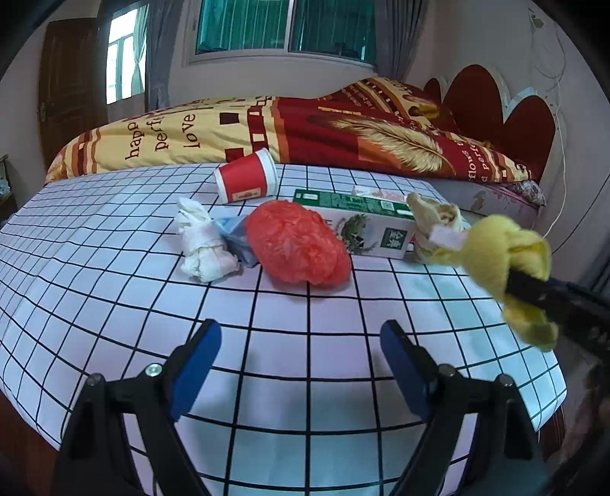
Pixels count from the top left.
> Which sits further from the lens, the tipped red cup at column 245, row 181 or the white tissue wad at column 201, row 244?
The tipped red cup.
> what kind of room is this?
It looks like a bedroom, with a bed, a headboard and curtained windows.
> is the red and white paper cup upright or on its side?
tipped over on its side
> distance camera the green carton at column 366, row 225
224 millimetres.
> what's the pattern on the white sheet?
It has a grid of dark lines on white.
